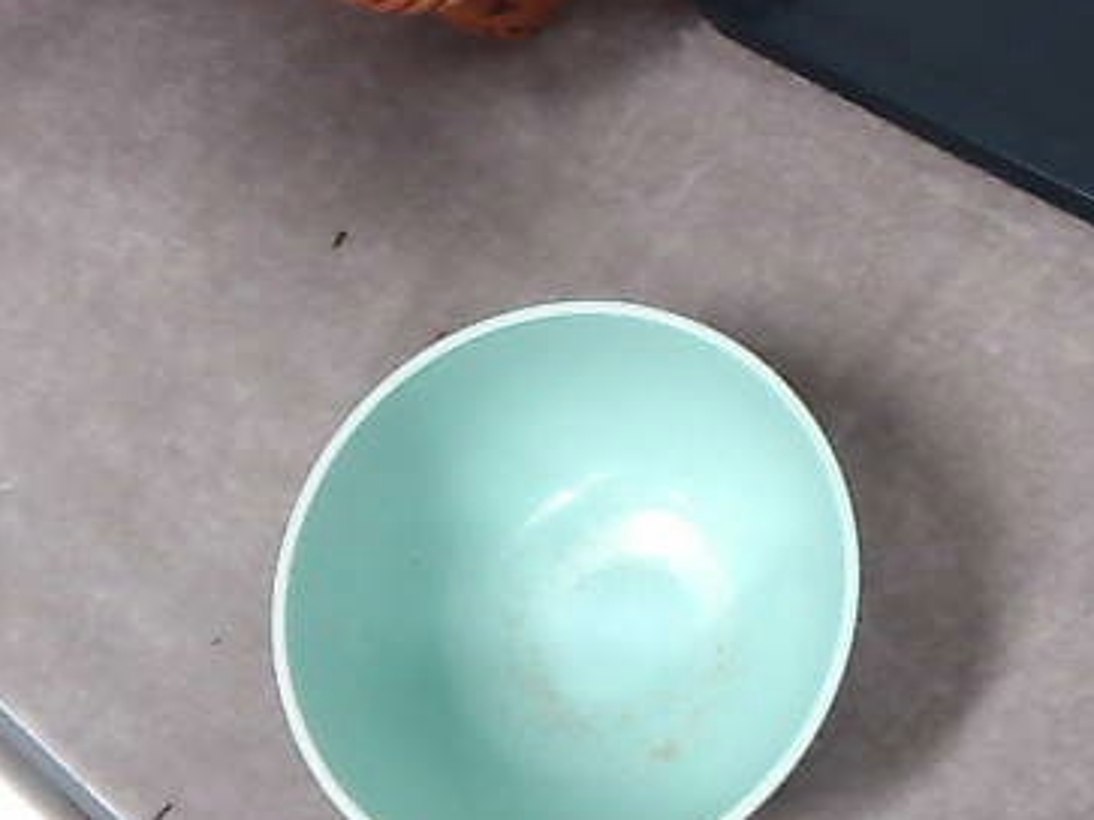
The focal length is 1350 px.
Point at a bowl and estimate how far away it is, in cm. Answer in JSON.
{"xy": [565, 592], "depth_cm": 32.0}
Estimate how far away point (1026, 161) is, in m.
0.312
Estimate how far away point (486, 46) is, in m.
0.368
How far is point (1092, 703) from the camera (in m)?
0.285
